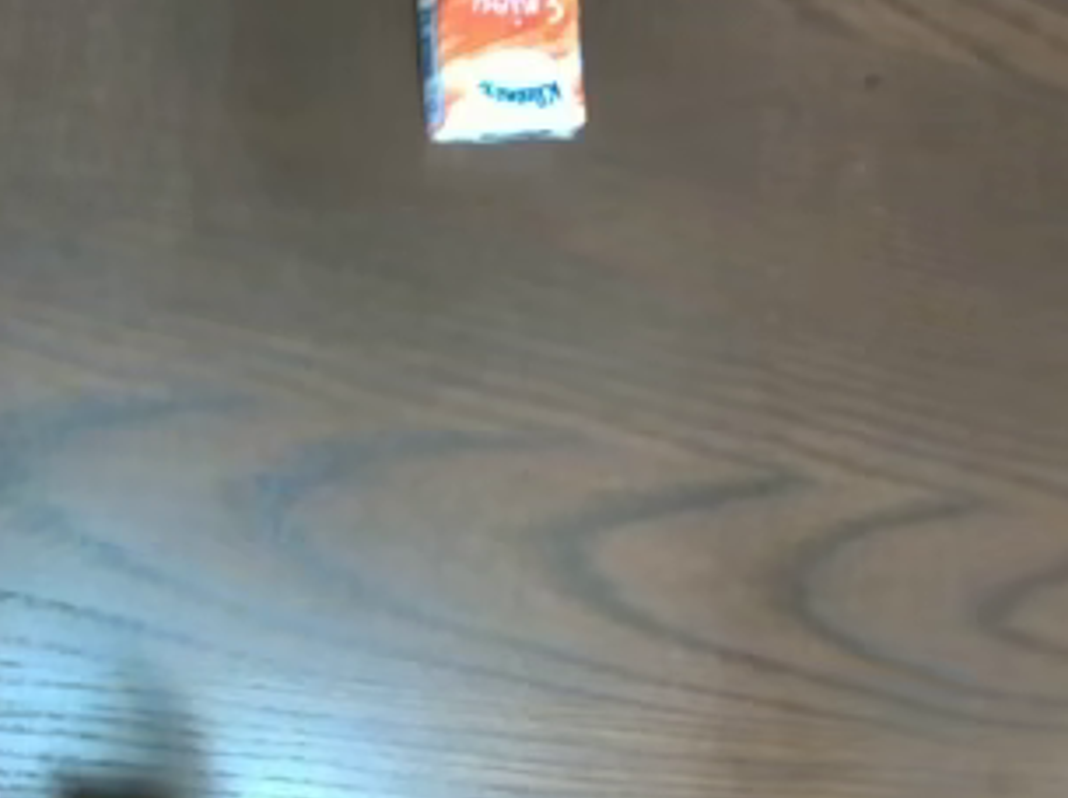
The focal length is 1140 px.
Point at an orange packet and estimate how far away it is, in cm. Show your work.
Location: (502, 40)
Opposite edges: (421, 29), (576, 29)
Size in pixels = 576 - 421 = 155 px
Physical size ≈ 5.3 cm
Depth = focal length × physical size / size in pixels = 1140 × 5.3 / 155 = 39.0 cm
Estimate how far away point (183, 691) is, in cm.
39.8
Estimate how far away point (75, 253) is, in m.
0.387
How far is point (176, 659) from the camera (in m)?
0.397
